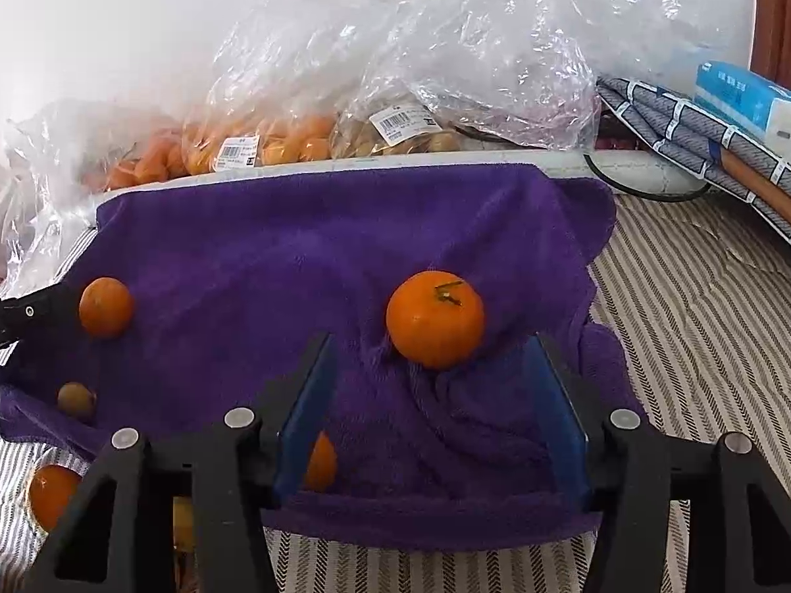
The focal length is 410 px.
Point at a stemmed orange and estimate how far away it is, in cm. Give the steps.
Position in the image: (435, 319)
Opposite edges: (397, 286), (473, 353)
Span in the image = √((473 - 397)² + (353 - 286)²) = 101 px
Physical span ≈ 4.3 cm
Distance from the camera = focal length · physical span / span in the image = 410 · 4.3 / 101 = 17.5 cm
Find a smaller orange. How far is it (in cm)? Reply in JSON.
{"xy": [322, 461], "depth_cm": 12.0}
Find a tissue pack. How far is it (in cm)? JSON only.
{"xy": [766, 115], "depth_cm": 22.8}
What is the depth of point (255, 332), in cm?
20.0
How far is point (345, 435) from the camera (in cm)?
15.2
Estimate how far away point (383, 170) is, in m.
0.264
